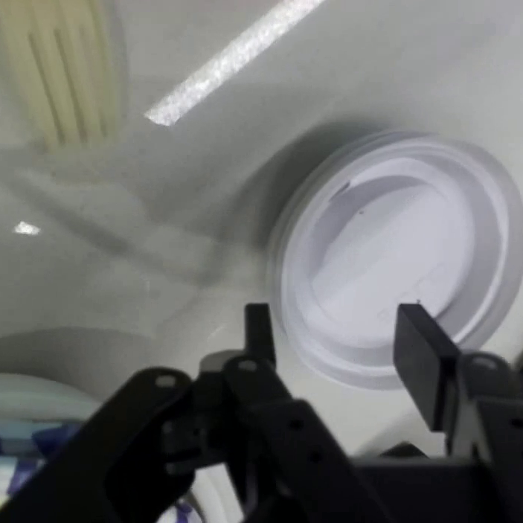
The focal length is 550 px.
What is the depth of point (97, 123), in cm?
16.1
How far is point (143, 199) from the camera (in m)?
0.177
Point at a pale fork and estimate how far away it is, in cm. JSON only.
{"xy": [63, 74], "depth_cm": 15.1}
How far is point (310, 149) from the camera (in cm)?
19.0
